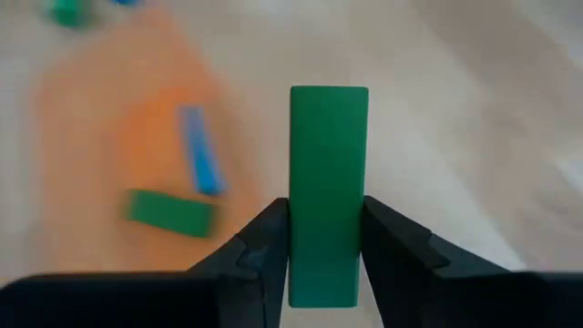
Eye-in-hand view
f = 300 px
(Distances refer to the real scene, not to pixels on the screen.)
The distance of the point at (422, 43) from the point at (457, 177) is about 10 centimetres.
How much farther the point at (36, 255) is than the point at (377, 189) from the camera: 7 centimetres.
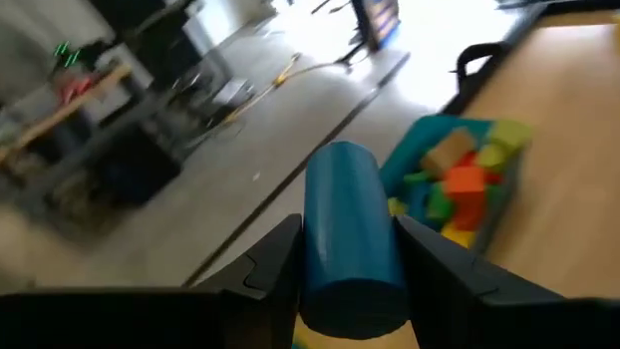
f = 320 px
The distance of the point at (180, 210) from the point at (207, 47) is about 173 centimetres.
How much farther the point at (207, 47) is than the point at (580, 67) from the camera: 270 centimetres.
